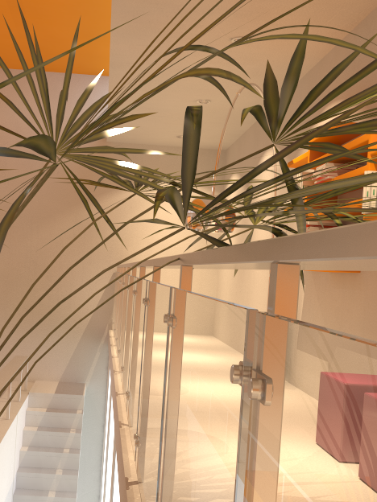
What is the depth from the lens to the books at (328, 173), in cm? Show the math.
Opposite edges: (315, 171), (342, 173)
Actual size across the view: about 17.4 cm
Size in the image = sqrt((342 - 315)^2 + (173 - 171)^2) = 27 px
Focal length: about 710 px
Depth = focal length * actual size / size in the image = 710 * 17.4 / 27 = 457.6 cm
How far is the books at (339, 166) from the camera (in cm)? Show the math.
Opposite edges: (312, 168), (360, 165)
Actual size across the view: about 31.2 cm
Size in the image = sqrt((360 - 312)^2 + (168 - 165)^2) = 48 px
Depth = focal length * actual size / size in the image = 710 * 31.2 / 48 = 461.5 cm
